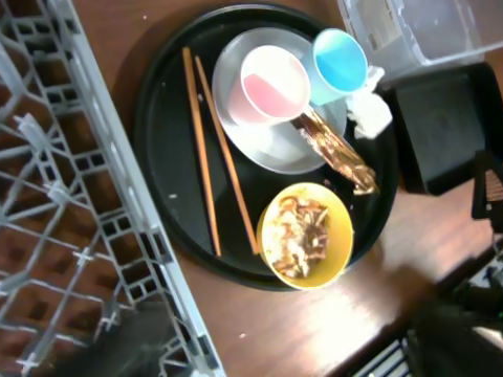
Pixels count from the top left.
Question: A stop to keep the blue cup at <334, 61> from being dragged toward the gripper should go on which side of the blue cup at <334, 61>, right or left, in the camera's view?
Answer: Left

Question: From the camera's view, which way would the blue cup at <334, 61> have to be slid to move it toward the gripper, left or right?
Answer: Left

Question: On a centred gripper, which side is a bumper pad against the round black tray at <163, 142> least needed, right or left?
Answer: Right

